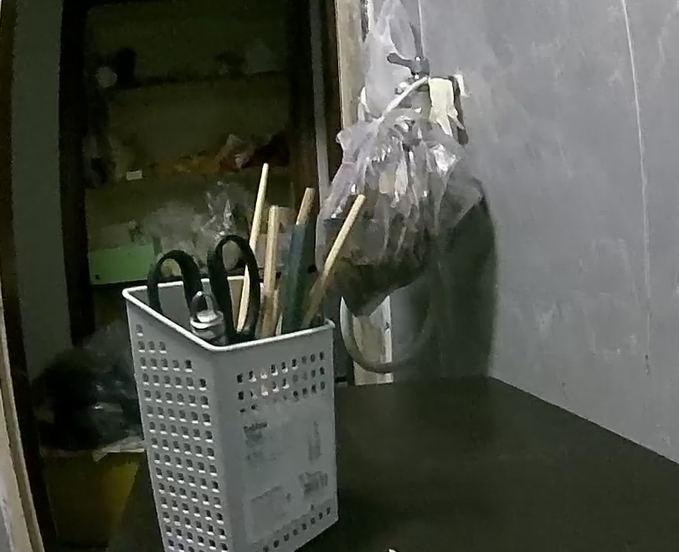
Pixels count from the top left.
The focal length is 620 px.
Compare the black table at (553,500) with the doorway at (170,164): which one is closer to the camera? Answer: The black table, I think.
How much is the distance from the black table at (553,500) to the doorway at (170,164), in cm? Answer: They're about 219.3 centimeters apart.
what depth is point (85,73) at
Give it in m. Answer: Point (85,73) sits about 2.317 meters away.
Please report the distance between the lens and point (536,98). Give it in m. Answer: 0.751 meters.
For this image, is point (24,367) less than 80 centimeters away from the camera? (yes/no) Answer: No.
